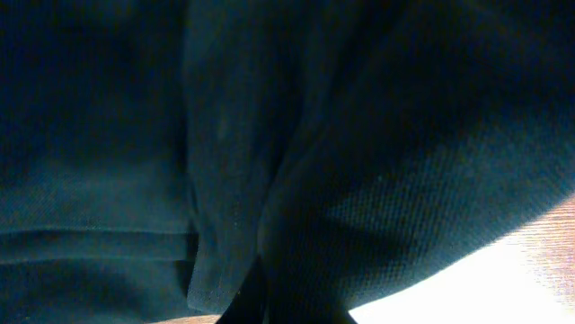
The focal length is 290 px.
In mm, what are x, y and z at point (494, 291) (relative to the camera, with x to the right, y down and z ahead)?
(145, 90, 199)

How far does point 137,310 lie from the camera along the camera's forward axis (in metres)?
0.16

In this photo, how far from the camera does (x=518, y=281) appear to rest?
0.20 m

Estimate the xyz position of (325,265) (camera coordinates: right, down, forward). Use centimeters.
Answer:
(1.2, 3.2, 8.8)

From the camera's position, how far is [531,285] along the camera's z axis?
204 mm

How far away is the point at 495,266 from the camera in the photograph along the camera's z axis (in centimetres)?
18.9

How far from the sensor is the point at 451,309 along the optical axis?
19.8cm

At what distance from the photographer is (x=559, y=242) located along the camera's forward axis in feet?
0.63

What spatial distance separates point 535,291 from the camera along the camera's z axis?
0.681 feet

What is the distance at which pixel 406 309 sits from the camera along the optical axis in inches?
7.45

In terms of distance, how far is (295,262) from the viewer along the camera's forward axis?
0.09 meters

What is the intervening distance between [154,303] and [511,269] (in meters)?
0.23

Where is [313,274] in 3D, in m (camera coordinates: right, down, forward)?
(0.008, 0.030, 0.077)
